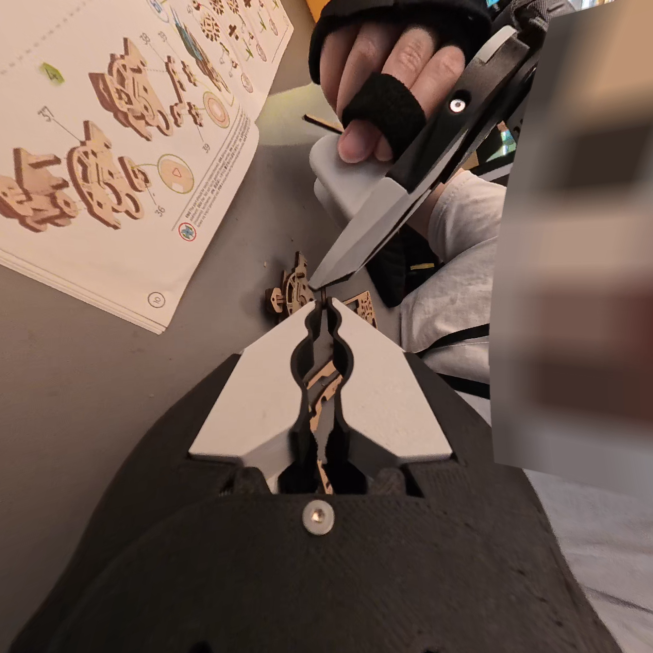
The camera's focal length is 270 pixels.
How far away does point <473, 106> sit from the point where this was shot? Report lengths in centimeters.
11.1 centimeters
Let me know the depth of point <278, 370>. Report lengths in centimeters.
8.9 centimeters
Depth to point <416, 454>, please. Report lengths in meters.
0.064 meters
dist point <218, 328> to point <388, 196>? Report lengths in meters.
0.102 meters
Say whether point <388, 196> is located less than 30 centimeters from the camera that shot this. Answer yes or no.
Yes
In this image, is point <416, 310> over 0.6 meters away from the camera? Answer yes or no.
No
